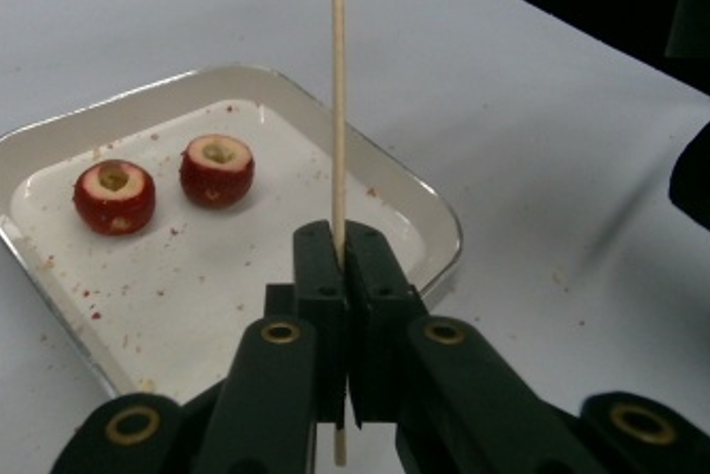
If this photo were rotated 90 degrees clockwise, would the tray at pixel (154, 294) end up nearer the top or bottom?
top
For the tray at pixel (154, 294) to be kept by the crop, which half of the frame should be trimmed off, left or right?
right
